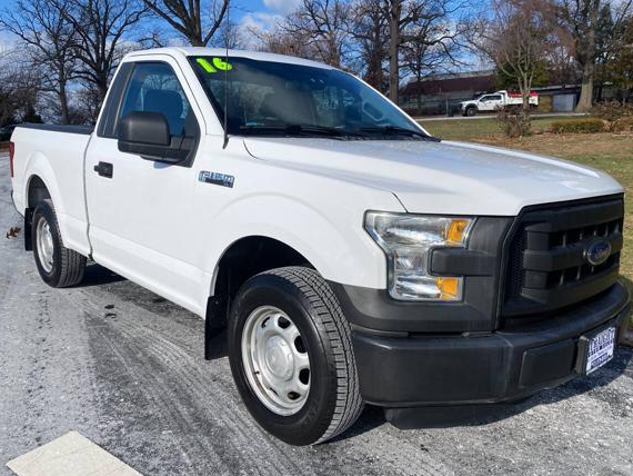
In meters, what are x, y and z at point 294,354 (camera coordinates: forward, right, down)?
(2.81, -0.10, 0.55)

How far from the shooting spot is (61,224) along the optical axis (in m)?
4.97

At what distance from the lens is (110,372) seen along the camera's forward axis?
371 cm

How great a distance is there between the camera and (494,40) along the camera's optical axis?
2852 centimetres

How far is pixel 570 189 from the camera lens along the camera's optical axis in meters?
2.68

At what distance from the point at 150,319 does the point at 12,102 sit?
37334mm

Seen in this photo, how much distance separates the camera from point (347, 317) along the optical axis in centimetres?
248

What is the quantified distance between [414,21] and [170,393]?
47.4 m

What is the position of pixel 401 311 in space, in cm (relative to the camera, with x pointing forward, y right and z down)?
(236, 34, 29)

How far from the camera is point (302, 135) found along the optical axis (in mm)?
3425

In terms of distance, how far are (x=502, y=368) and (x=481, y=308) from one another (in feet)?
0.82

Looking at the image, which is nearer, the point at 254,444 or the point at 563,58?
the point at 254,444

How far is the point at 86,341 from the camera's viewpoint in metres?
4.19

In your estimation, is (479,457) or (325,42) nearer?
(479,457)

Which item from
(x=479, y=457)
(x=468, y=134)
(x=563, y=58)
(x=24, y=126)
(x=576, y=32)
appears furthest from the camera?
(x=576, y=32)

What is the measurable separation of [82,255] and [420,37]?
42.9m

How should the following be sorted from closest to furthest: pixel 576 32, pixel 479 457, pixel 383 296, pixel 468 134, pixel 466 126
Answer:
pixel 383 296, pixel 479 457, pixel 468 134, pixel 466 126, pixel 576 32

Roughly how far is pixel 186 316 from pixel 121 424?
65.1 inches

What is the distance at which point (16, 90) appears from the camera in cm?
3639

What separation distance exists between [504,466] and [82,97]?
51795 millimetres

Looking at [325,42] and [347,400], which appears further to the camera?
[325,42]

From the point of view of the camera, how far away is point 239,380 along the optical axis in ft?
10.0

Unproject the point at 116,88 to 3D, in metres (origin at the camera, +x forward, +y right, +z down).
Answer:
(4.48, -1.51, -1.13)
